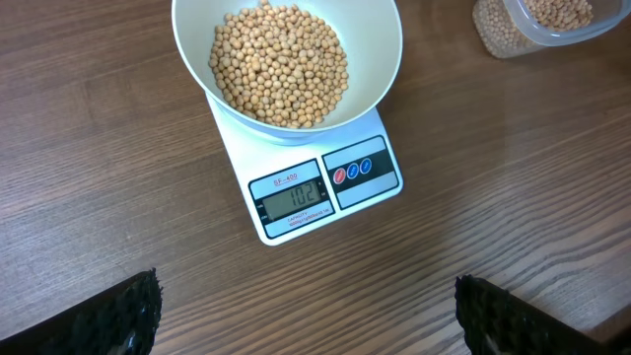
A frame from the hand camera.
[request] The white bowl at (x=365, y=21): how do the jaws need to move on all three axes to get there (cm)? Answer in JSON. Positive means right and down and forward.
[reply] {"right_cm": 4.2, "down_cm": -7.3, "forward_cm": 23.8}
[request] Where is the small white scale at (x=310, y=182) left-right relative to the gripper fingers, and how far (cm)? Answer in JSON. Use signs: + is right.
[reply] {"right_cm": -0.6}
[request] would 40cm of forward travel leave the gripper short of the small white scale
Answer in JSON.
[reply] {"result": false}
